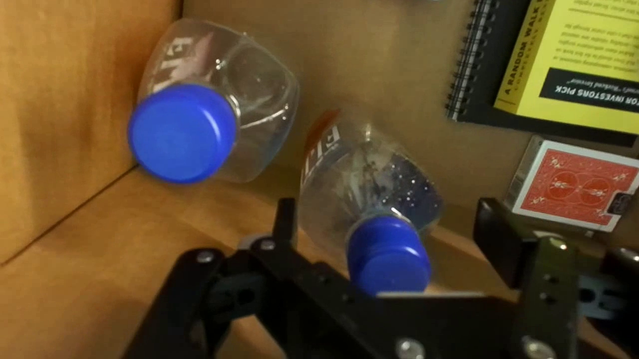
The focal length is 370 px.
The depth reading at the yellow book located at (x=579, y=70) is 24.0 cm.
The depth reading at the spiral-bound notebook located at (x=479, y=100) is 27.7 cm.
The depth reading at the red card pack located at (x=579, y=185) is 29.6 cm.
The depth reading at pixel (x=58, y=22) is 14.2 cm.
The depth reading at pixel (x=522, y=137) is 29.6 cm.
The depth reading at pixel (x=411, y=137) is 29.6 cm.
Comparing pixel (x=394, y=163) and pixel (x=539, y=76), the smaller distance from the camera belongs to pixel (x=394, y=163).
